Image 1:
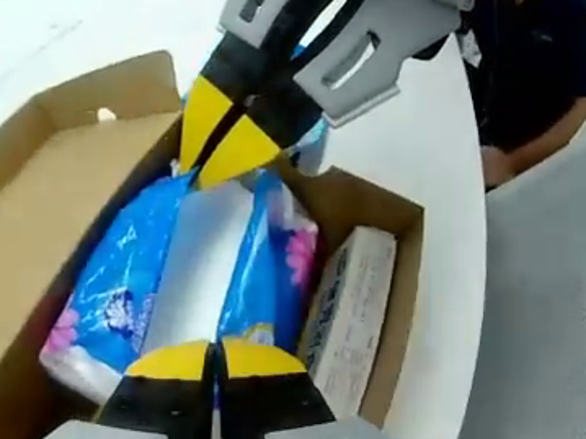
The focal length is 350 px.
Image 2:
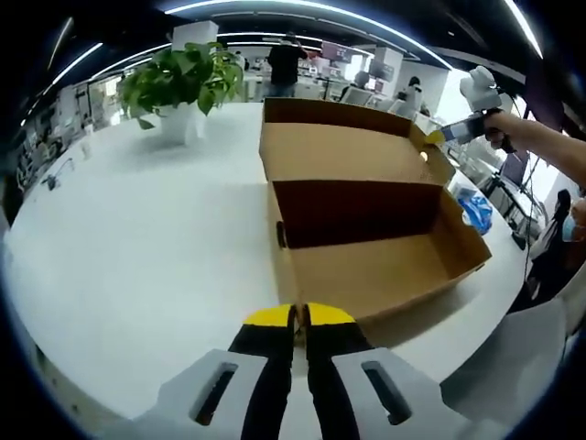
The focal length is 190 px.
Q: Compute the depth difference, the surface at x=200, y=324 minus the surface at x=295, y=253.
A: approx. -7.1cm
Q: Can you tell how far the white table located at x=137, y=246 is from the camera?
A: approx. 20.9cm
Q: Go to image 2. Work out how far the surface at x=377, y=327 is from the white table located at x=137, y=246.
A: approx. 34.2cm
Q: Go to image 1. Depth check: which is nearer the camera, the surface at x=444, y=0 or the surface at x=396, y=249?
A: the surface at x=444, y=0
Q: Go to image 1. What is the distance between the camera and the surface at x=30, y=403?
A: approx. 11.5cm
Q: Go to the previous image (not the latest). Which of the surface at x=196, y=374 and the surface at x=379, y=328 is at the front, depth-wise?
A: the surface at x=196, y=374
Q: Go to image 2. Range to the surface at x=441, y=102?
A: approx. 345.4cm
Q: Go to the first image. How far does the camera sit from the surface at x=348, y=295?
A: approx. 18.0cm
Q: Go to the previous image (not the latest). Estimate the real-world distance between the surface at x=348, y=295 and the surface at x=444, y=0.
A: approx. 14.4cm
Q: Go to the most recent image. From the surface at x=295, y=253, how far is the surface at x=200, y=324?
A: approx. 14.1cm
